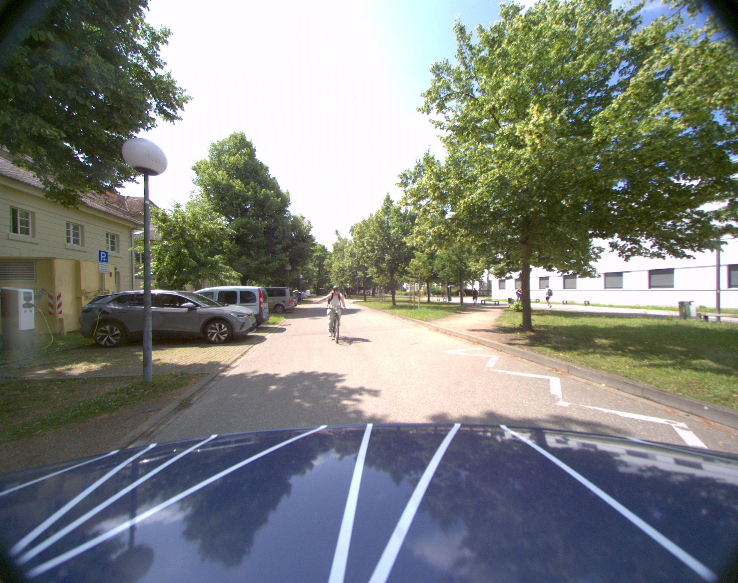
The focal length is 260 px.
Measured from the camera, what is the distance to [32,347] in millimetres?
7025

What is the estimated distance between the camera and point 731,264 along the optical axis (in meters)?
16.0

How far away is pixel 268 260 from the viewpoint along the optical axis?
64.1 feet

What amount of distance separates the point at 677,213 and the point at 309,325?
12654mm

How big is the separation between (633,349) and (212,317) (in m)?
10.9

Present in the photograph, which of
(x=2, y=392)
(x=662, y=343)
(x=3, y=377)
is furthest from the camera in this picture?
(x=662, y=343)

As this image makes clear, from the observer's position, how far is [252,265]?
18.4m

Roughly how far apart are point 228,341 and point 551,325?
11.8 meters

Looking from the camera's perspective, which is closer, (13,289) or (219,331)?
(219,331)

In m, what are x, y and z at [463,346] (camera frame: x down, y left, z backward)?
(1.45, -2.58, -7.17)

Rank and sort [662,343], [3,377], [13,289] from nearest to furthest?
[3,377] < [662,343] < [13,289]

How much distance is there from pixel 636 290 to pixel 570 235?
66.8ft

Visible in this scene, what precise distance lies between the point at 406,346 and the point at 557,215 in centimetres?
547

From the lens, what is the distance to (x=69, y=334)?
8.80m

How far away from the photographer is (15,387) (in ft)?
15.1

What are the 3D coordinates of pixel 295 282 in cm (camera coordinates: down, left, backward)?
(-167, 1090, -3746)

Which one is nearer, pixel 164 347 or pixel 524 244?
pixel 524 244

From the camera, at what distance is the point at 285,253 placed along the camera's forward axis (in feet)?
68.9

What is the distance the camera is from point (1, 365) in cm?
580

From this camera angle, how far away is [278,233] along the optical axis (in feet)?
65.3

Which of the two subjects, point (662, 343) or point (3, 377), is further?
point (662, 343)

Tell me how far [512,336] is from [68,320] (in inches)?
573

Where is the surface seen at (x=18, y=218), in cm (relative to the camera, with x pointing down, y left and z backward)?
(-436, 2030, -1496)
